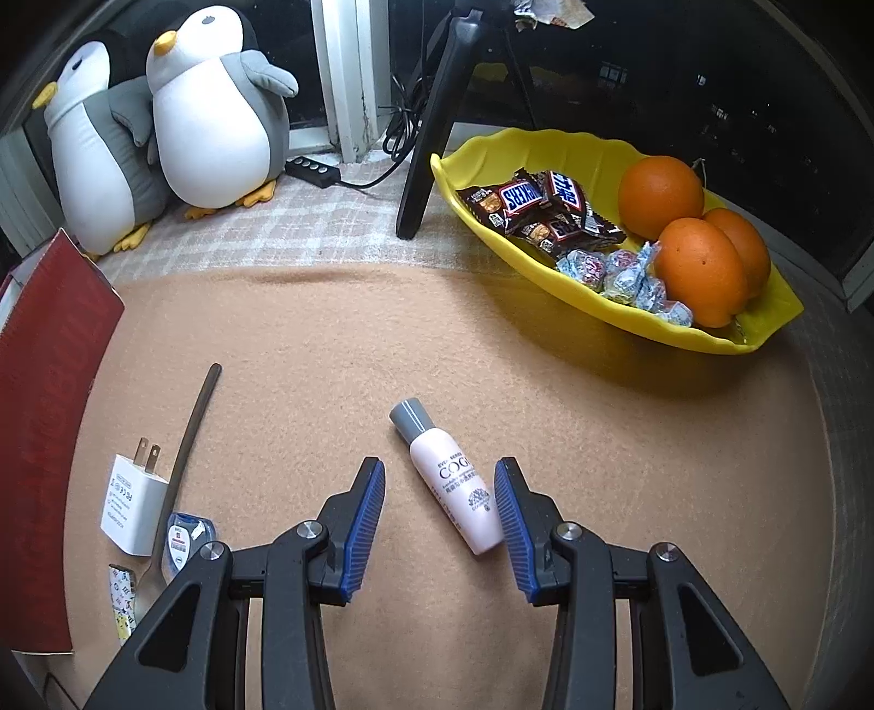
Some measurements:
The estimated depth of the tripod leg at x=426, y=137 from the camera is 16.7 centimetres.
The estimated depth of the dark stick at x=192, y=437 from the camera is 14.7 centimetres.
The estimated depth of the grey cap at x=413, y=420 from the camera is 14.2 centimetres.
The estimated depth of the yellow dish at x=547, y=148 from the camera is 21.5 centimetres.
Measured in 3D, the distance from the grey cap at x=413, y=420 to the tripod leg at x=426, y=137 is 16.6 centimetres.
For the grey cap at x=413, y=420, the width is 1.4 centimetres.
